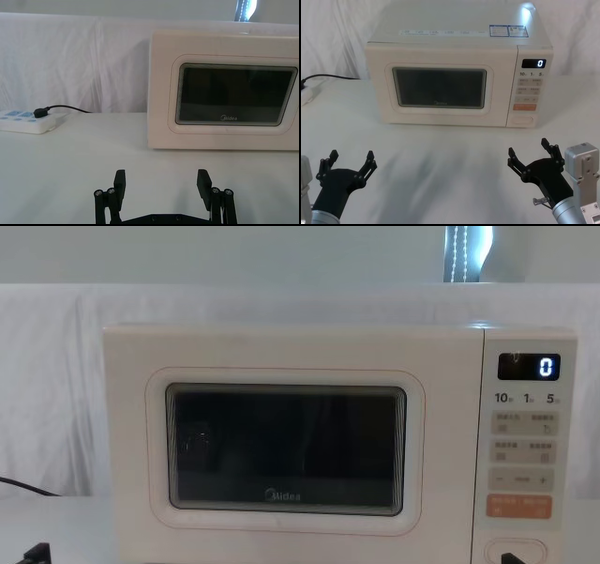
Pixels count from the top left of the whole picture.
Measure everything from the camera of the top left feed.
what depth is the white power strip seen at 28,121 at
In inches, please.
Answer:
~18.7 in
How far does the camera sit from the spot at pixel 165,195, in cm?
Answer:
~29.7 cm
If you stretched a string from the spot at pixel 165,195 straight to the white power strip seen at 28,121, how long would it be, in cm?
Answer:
~39.8 cm
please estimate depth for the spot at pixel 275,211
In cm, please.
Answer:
~27.3 cm
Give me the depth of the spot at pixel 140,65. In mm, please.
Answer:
~644 mm
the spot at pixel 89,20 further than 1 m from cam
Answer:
no
